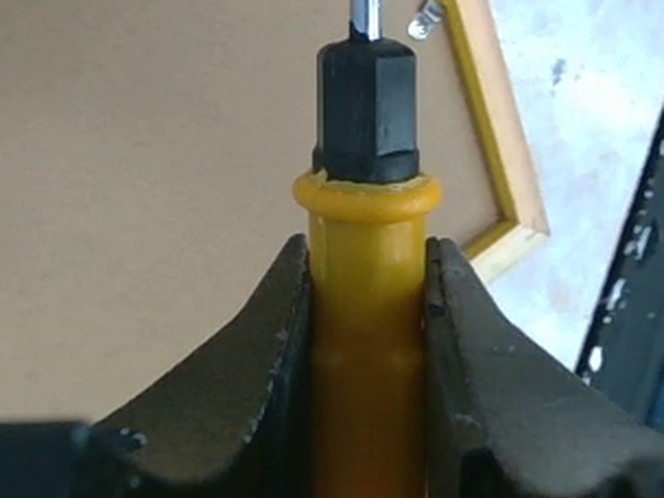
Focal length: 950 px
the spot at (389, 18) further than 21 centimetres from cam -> yes
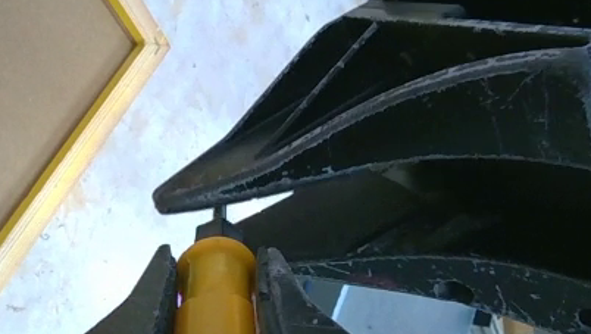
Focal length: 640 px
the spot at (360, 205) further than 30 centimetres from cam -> no
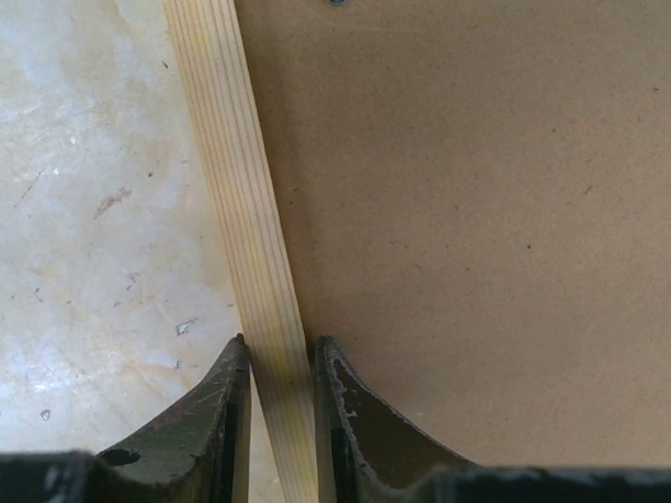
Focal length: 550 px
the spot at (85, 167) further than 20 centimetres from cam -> no
